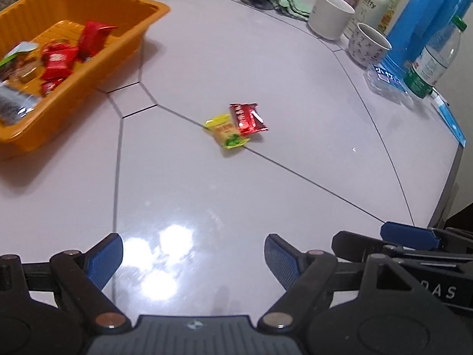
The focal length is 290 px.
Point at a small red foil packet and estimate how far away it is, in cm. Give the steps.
Position in the image: (249, 122)
Edges: (236, 122), (258, 113)
Apparent span = sqrt((258 - 236)^2 + (122 - 113)^2) = 24 px
Actual span: about 2.8 cm
Distance = focal length * actual span / apparent span = 290 * 2.8 / 24 = 33.8 cm
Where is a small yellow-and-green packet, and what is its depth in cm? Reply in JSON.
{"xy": [225, 133], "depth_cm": 30.6}
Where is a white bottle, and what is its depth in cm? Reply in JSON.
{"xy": [374, 1], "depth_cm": 45.3}
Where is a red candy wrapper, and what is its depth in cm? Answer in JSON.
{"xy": [92, 41], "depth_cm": 32.4}
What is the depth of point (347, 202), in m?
0.307
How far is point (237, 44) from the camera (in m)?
0.431
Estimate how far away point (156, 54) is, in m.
0.380
